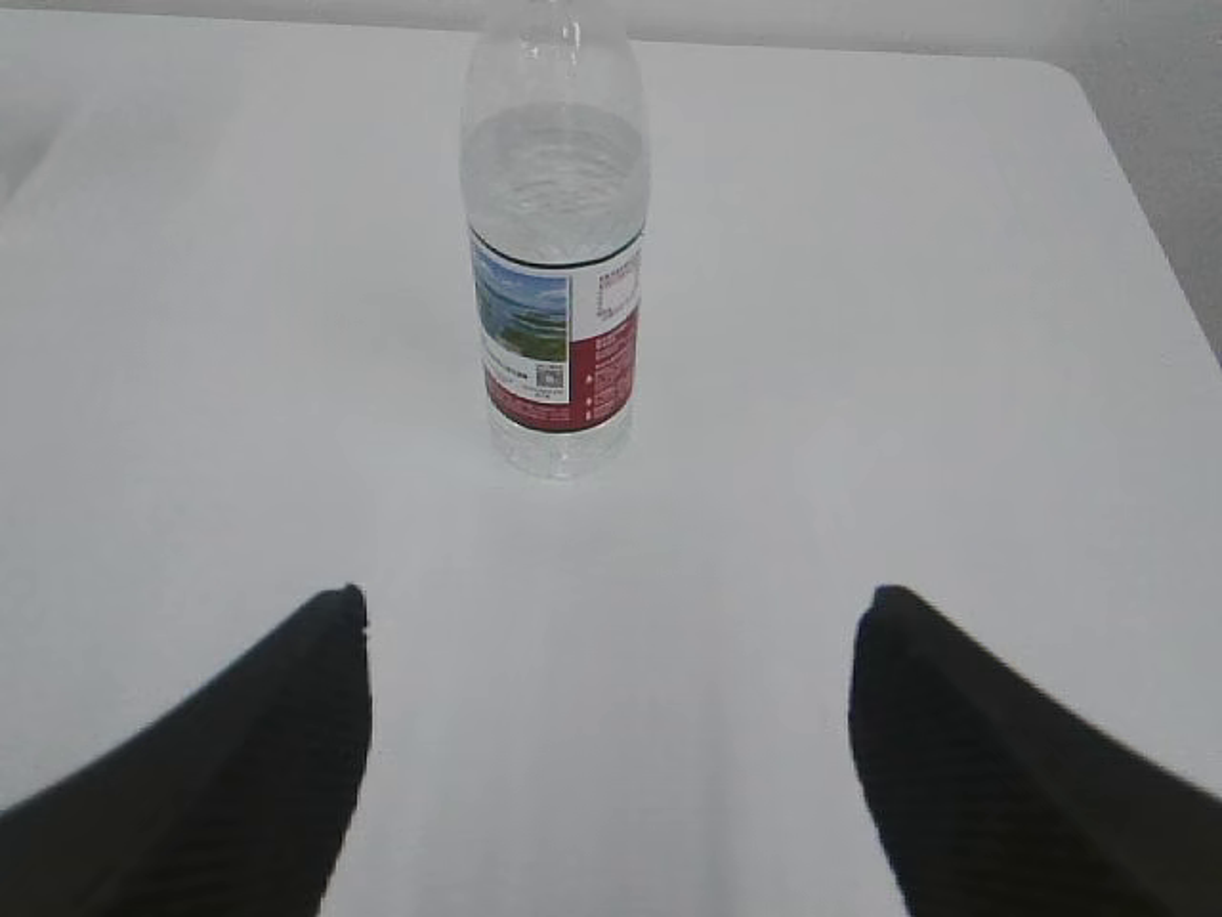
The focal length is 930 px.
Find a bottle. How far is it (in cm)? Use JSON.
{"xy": [554, 109], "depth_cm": 27.8}
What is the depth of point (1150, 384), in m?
0.443
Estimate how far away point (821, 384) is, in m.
0.429
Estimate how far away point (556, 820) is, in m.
0.301
